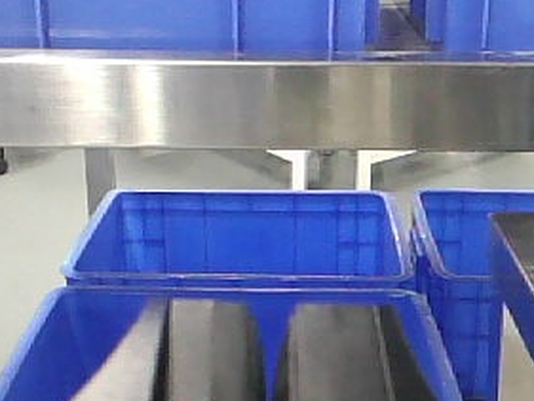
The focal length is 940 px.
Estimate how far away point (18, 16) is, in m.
0.65
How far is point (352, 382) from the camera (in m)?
0.10
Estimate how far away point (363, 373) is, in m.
0.10
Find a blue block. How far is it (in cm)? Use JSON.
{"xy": [151, 238], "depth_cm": 137.8}
